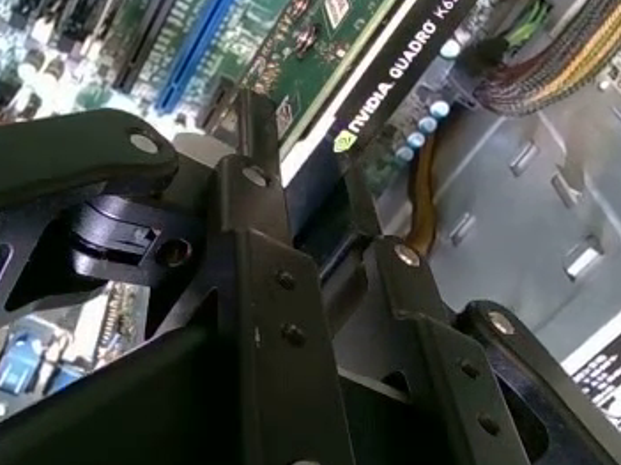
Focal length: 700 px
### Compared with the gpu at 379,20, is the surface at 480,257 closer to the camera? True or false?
false

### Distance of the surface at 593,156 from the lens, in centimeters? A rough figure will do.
around 24 centimeters

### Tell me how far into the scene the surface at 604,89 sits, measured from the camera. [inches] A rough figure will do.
around 10 inches

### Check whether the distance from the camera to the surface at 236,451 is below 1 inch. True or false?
false

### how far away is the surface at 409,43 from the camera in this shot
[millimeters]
around 122 millimeters

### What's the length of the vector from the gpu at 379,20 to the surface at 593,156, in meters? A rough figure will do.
around 0.14 meters

